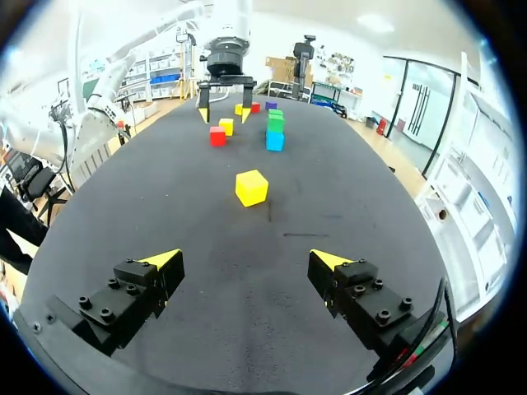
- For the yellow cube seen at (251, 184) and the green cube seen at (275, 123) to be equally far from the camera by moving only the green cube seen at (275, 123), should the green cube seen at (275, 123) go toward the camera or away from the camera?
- Toward the camera
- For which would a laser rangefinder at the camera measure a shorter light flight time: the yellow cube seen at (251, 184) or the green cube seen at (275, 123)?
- The yellow cube
